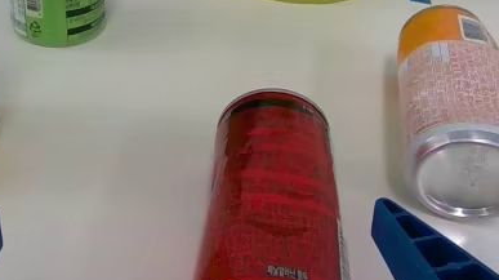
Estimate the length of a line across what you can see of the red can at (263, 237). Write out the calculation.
Physical size ≈ 4.7 cm
Edge pixels: (204, 228), (345, 251)
Size in the image = sqrt((345 - 204)^2 + (251 - 228)^2) = 143 px
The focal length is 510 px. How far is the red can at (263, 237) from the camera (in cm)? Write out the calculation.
Distance = focal length * physical size / size in the image = 510 * 4.7 / 143 = 16.8 cm
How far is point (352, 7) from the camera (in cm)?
42.6
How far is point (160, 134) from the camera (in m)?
0.271
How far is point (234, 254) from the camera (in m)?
0.155
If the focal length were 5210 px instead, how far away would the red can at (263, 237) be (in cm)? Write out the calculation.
Distance = focal length * physical size / size in the image = 5210 * 4.7 / 143 = 171.2 cm
